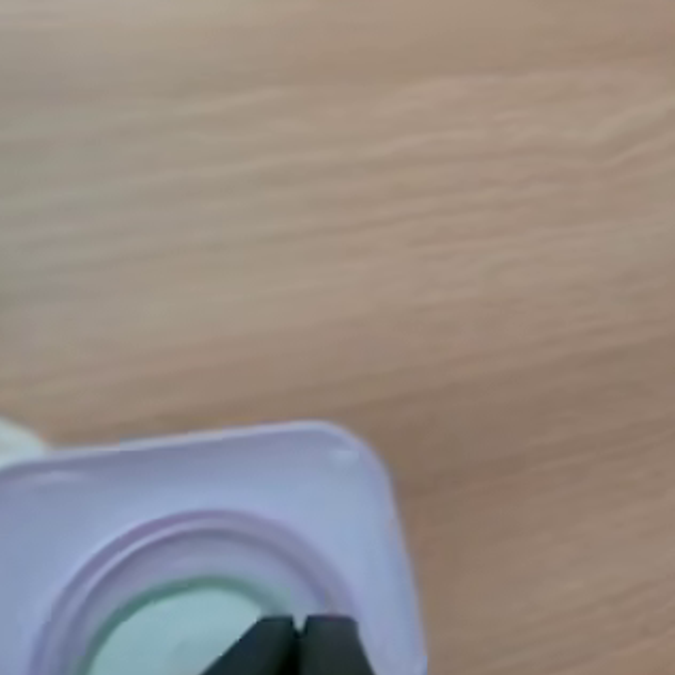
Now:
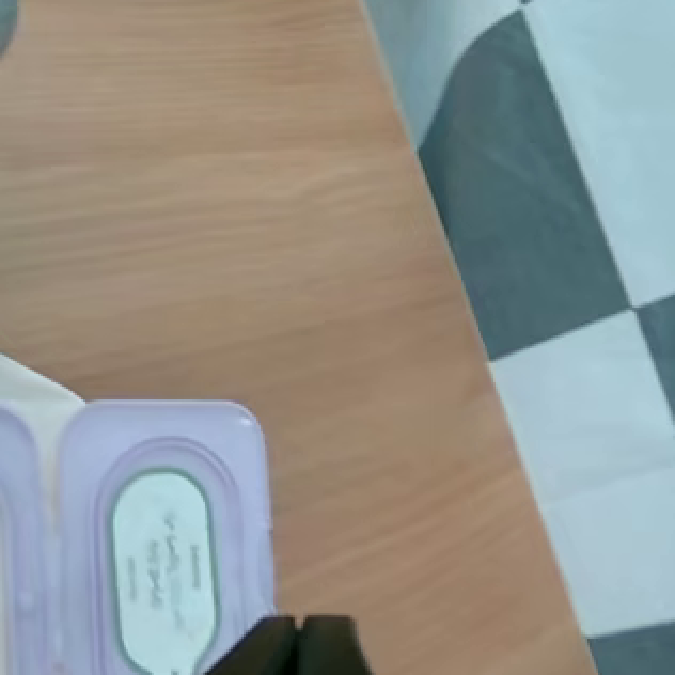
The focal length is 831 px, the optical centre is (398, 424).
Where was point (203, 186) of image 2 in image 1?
[451, 129]
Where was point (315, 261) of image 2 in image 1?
[624, 246]
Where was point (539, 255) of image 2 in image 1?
out of view
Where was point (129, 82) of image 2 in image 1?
out of view
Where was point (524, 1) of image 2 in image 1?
out of view
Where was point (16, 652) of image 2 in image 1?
out of view
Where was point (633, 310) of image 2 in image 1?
out of view
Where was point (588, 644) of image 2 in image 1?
out of view
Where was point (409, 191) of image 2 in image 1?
out of view
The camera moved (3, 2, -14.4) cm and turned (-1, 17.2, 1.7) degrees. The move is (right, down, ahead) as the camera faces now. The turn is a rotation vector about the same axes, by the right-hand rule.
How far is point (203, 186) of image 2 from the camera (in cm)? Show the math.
Same point in image 1: (451, 129)
Lens distortion: small
Without the rotation = (451, 129) rotated by (1, -17.2, -1.7) degrees = (188, 106)
Parallax in y = 106 - 186 = -80 px
Pixels from centre = 106 - 424 = -318 px
Depth = (focal length * move down - pixels from centre * move ahead) / parallax = (831 * 2 - (-318) * (-14.4)) / (-80) = (1662 - 4579.2) / (-80) = -2917.2 / (-80) = 36.5 cm
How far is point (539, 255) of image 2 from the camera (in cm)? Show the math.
Same point in image 1: out of view, so can't triangulate
Depth: about 42.5 cm
